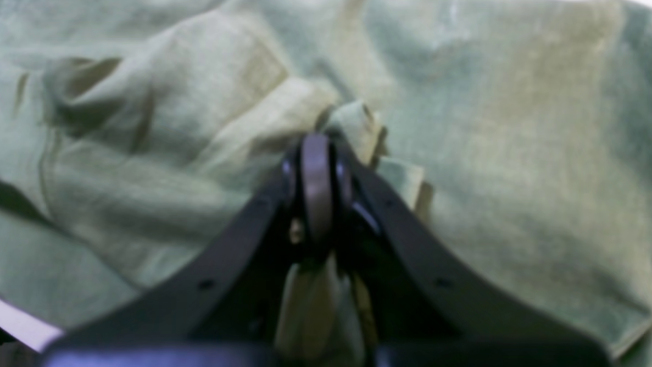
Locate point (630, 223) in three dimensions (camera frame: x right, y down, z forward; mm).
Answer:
(111, 15, 107)

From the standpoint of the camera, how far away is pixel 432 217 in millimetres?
115

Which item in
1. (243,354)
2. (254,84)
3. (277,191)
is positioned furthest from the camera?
(254,84)

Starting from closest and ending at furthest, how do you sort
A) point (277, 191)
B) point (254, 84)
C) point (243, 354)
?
1. point (243, 354)
2. point (277, 191)
3. point (254, 84)

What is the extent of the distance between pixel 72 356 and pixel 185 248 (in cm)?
8.6

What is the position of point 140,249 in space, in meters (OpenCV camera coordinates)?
(-0.075, 0.027, 0.122)

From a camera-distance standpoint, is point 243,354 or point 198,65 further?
point 198,65

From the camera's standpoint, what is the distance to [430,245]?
0.225 feet

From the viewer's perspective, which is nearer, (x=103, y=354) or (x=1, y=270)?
(x=103, y=354)

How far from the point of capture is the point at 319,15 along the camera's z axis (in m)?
0.136

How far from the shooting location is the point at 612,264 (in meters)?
0.103

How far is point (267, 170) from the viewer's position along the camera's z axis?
0.398ft

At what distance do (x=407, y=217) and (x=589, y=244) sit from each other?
7.7 cm

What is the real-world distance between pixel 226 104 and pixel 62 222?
0.277 ft

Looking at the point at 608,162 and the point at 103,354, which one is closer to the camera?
the point at 103,354

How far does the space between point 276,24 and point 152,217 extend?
100 mm

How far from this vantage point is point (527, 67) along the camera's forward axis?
0.123m

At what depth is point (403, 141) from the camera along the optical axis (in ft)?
0.404

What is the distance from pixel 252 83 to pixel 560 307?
0.481ft

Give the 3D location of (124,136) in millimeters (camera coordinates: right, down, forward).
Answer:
(-88, -21, 131)

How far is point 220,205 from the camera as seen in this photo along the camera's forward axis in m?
0.118

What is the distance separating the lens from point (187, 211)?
11.7cm

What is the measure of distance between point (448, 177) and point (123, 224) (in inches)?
5.19
